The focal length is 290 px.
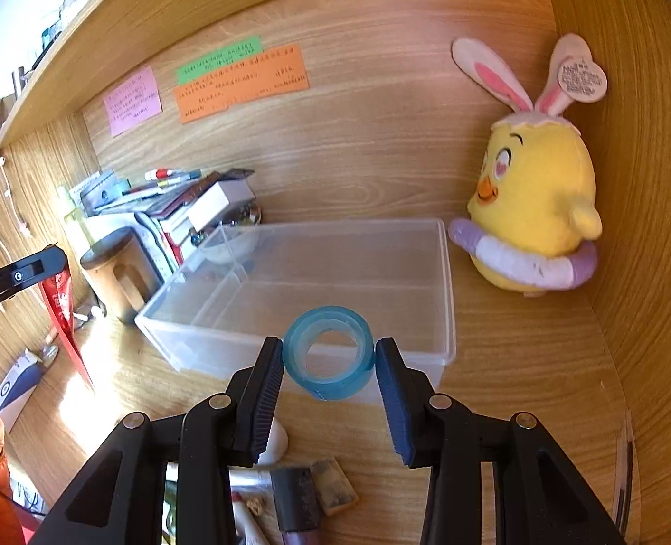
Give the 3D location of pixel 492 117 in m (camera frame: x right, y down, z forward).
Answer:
(0.188, -0.184, 0.279)

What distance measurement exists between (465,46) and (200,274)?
1.268 ft

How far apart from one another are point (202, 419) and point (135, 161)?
54.2cm

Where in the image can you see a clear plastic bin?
(447,292)

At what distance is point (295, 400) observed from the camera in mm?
225

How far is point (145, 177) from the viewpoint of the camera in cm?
42.0

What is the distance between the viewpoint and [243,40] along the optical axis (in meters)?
0.273

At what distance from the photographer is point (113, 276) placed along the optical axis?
287mm

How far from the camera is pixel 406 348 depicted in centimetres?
24.7

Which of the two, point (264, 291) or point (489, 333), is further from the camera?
point (264, 291)

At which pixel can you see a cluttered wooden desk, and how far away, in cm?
(523, 387), 18.9 cm

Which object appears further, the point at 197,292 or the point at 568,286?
the point at 197,292

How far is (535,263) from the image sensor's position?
190 millimetres

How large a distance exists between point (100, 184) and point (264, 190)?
330 millimetres

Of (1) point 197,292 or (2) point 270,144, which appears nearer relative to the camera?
(1) point 197,292

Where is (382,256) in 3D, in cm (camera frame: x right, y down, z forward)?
(5.0, -1.7, 30.5)

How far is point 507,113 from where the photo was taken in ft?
0.878

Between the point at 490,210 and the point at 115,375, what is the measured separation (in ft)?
1.461

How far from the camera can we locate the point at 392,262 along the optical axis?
12.09 inches
